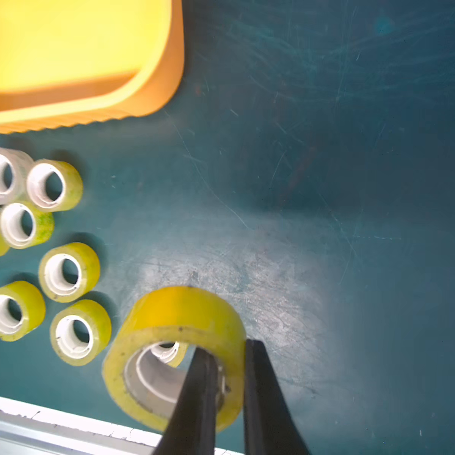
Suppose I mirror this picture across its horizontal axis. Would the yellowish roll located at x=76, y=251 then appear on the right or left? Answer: Left
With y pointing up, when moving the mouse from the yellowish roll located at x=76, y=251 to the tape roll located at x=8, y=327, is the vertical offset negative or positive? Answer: Negative
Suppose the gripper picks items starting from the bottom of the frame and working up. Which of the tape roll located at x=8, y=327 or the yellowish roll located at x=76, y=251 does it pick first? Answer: The tape roll
